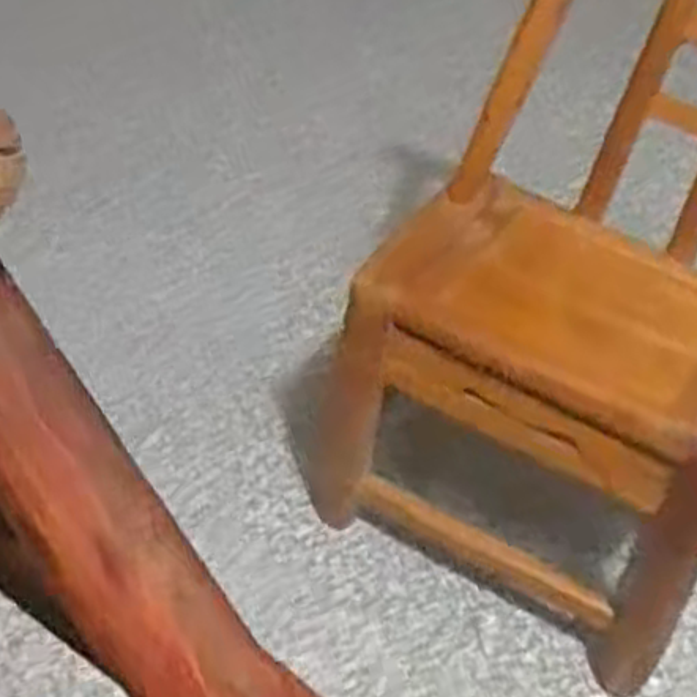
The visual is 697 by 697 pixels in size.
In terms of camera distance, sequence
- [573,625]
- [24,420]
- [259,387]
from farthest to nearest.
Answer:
[259,387] > [573,625] > [24,420]

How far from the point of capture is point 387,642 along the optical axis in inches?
41.30

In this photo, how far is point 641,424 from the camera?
88.7 centimetres

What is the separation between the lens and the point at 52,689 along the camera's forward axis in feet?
3.179

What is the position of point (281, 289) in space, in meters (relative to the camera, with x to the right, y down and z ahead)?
(-0.087, -0.076, 1.385)

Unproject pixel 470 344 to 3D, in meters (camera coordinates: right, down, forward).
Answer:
(0.105, -0.004, 0.949)

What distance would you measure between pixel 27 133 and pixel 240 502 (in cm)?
59.4

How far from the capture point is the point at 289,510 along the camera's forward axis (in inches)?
44.72

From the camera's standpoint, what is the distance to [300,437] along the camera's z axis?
118.8 cm

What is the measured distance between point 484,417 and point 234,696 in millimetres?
677

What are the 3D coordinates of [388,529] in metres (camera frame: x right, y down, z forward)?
(0.040, 0.185, 1.130)

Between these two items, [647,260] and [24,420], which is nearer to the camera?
[24,420]

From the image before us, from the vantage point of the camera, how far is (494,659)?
1049mm

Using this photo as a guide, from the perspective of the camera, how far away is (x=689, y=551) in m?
0.910

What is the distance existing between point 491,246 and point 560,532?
305 mm

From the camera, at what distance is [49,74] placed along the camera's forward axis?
56.04 inches

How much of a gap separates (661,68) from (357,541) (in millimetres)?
548

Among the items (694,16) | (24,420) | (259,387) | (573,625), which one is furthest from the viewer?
(259,387)

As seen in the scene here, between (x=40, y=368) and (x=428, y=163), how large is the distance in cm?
131.4

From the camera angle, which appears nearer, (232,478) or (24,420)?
(24,420)

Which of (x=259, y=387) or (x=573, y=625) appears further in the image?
(x=259, y=387)

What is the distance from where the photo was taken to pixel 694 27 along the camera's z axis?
3.231 ft

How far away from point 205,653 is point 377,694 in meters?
0.756
